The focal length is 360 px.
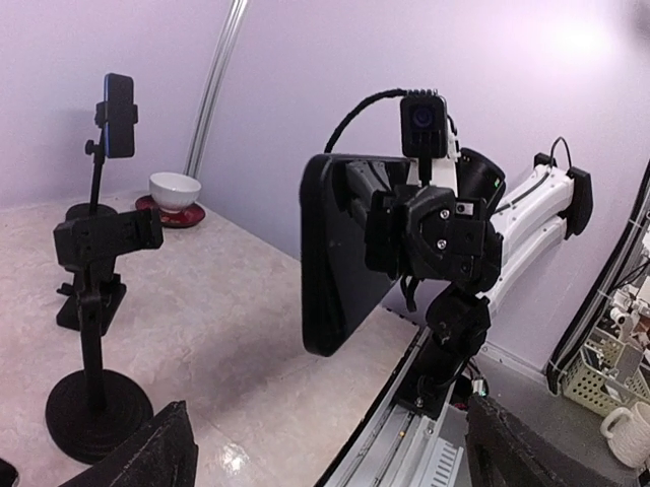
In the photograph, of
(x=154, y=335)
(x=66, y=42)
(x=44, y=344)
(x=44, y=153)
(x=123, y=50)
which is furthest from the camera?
(x=123, y=50)

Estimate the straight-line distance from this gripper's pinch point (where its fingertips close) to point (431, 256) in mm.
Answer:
156

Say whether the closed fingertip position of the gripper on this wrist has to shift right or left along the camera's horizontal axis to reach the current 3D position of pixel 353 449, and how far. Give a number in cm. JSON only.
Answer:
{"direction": "right", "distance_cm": 3.0}

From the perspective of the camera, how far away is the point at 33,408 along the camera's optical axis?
0.788 feet

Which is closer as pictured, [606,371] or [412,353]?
[412,353]

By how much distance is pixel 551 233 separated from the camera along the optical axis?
49.1 centimetres

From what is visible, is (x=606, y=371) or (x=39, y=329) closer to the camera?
(x=39, y=329)

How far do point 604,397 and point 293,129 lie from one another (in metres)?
0.885

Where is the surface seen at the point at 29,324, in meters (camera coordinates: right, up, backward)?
(-0.362, -0.098, -0.326)

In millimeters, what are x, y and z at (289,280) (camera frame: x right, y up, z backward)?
(-67, -68, -662)

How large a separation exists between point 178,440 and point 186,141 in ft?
3.087

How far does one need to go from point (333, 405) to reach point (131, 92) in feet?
1.933

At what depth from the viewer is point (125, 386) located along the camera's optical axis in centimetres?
30.6

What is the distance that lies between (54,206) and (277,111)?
549 millimetres

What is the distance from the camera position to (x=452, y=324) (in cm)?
44.0

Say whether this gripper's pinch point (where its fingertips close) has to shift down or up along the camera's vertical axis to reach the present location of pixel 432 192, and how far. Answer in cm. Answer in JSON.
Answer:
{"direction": "up", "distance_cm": 8.5}

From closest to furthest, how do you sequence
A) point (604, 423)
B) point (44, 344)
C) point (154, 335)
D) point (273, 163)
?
1. point (44, 344)
2. point (154, 335)
3. point (604, 423)
4. point (273, 163)

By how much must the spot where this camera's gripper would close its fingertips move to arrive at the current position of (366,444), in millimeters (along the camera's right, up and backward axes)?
(45, -182, -276)

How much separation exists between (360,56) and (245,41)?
332 millimetres

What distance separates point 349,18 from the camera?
2.238 feet

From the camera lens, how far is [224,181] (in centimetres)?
92.2

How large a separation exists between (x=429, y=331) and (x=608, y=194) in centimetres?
44.1

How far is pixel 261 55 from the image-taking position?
0.802m

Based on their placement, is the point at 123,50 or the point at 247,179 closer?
the point at 123,50

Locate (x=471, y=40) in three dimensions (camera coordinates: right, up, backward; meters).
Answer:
(0.283, 0.397, -0.581)

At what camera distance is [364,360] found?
1.682 ft

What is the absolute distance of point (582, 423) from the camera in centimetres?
48.3
